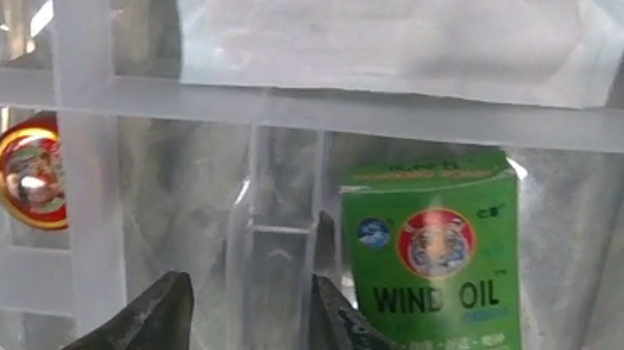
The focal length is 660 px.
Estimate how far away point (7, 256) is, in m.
0.170
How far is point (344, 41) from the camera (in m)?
0.136
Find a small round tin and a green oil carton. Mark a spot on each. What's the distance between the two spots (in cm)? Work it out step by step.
Small round tin: pixel (27, 173), depth ≈ 15.1 cm
Green oil carton: pixel (433, 283), depth ≈ 13.3 cm
Gap in the image plane ≈ 9.1 cm
Depth gap = 15.1 − 13.3 = 1.8 cm
Straight-line distance = √(gap in the image plane² + depth gap²) = √(9.1² + 1.8²) = 9.3 cm
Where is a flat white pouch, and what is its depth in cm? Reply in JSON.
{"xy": [403, 12], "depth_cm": 13.1}
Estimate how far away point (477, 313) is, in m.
0.134
